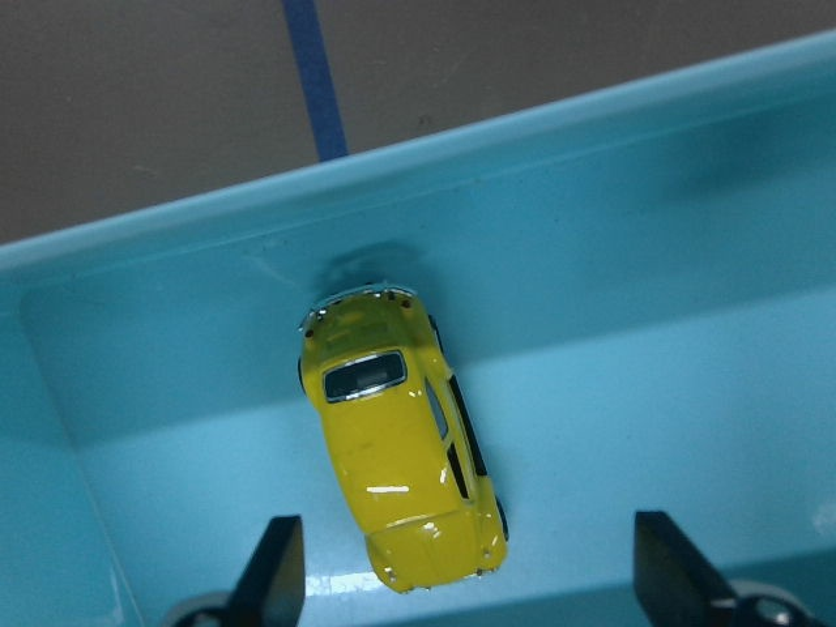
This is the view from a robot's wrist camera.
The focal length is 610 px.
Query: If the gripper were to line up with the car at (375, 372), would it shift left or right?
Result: Left.
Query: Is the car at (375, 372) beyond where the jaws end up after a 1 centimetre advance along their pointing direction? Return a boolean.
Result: True
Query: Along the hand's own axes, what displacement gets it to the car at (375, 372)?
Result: 2.5 cm left, 3.8 cm up and 2.3 cm forward.
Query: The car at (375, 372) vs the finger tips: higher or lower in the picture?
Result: Higher.
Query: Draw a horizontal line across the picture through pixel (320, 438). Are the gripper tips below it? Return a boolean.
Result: True.
